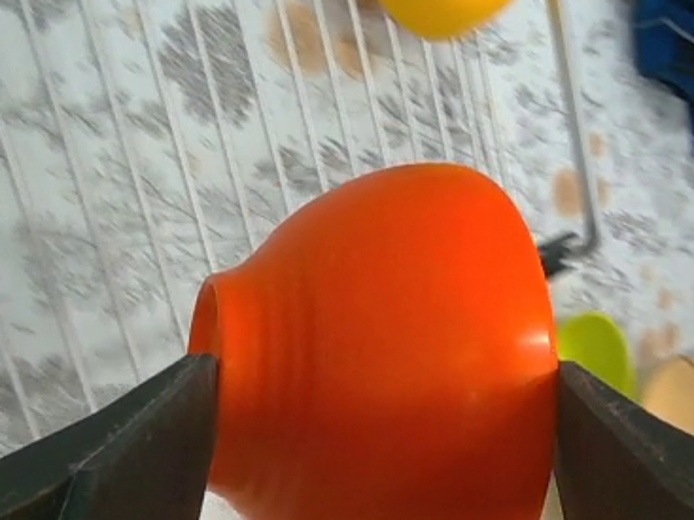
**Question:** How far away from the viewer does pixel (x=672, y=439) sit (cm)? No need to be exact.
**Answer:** That's 10 cm.

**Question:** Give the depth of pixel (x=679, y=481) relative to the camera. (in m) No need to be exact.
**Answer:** I'd estimate 0.08 m.

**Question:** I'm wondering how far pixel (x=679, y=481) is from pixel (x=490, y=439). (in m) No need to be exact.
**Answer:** It comes to 0.04 m.

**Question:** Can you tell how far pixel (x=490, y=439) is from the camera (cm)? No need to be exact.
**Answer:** Maybe 12 cm.

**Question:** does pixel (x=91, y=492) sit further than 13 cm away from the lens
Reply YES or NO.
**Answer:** NO

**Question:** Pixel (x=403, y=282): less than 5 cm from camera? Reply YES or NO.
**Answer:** NO

